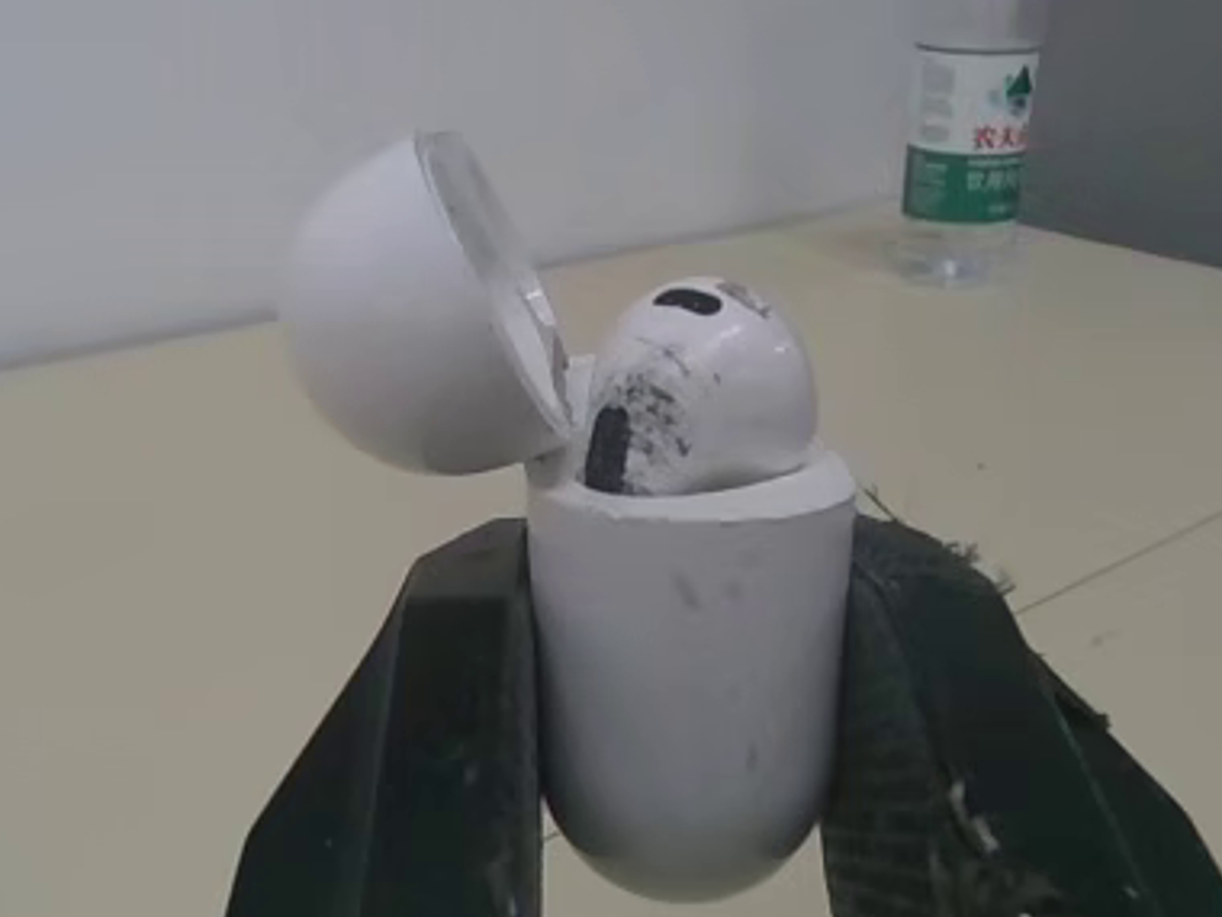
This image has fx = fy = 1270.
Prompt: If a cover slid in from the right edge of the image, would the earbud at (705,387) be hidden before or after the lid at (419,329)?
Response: before

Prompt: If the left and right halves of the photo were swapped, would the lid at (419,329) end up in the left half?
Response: no

